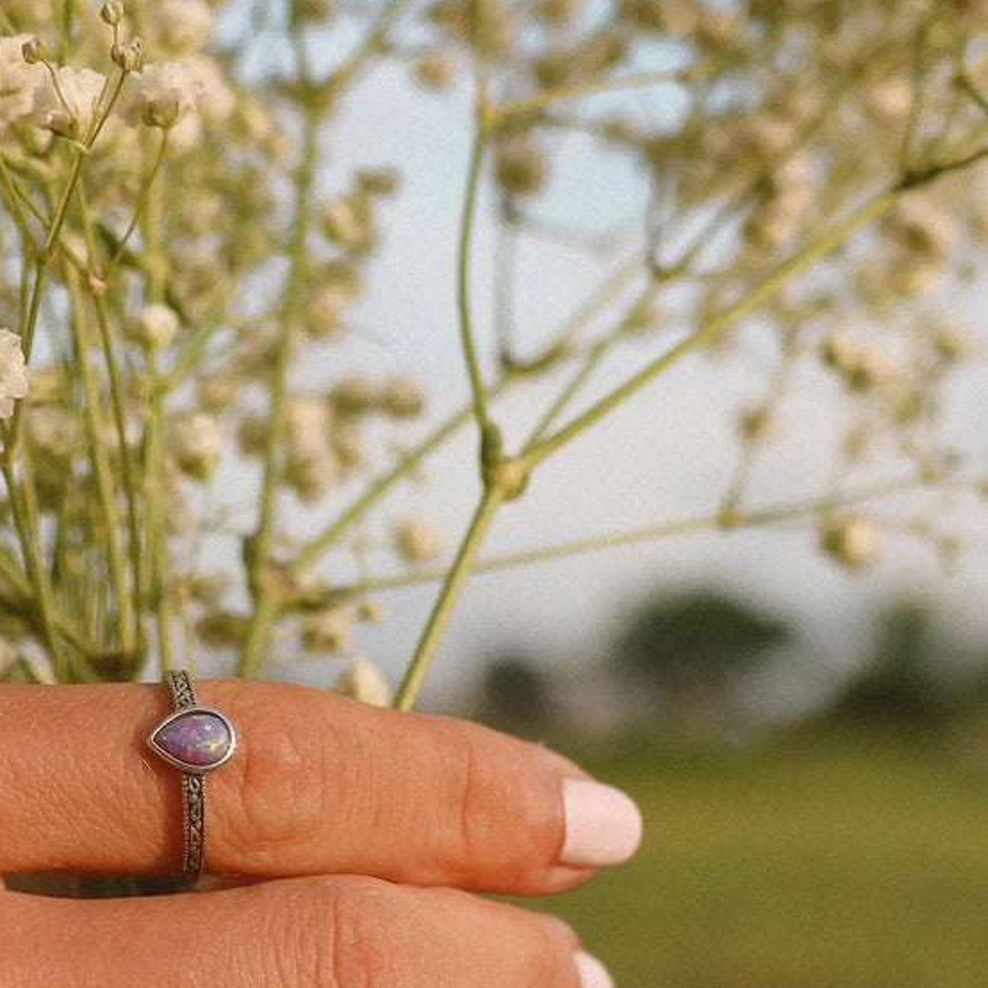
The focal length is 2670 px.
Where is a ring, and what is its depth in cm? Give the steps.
Location: (193, 758)
Edge pixels: (182, 671), (197, 878)
Size in the image = sqrt((197 - 182)^2 + (878 - 671)^2) = 208 px
Physical size ≈ 1.8 cm
Distance from the camera = focal length * physical size / size in the image = 2670 * 1.8 / 208 = 23.1 cm
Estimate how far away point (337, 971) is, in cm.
22.9
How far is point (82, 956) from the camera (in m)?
0.225
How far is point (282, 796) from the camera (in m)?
0.236
